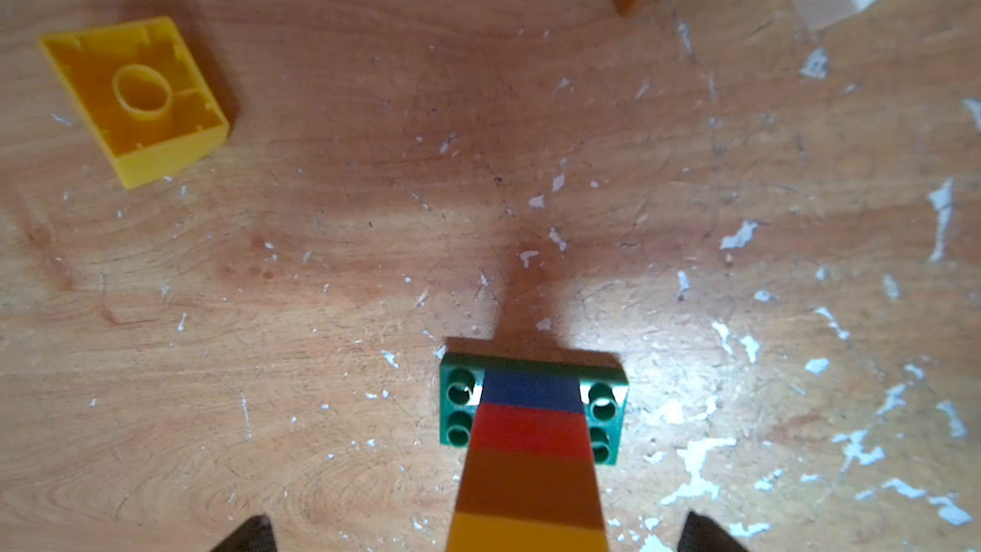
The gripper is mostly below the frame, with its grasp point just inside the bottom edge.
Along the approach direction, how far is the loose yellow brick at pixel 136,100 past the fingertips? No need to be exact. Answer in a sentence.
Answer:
It's 7 cm.
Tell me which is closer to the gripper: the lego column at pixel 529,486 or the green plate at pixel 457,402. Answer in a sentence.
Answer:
It's the lego column that's closer.
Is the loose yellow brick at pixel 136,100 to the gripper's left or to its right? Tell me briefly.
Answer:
My answer: left.
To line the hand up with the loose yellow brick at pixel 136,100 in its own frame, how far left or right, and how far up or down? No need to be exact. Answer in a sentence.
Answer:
Go 10 cm left and 8 cm up.
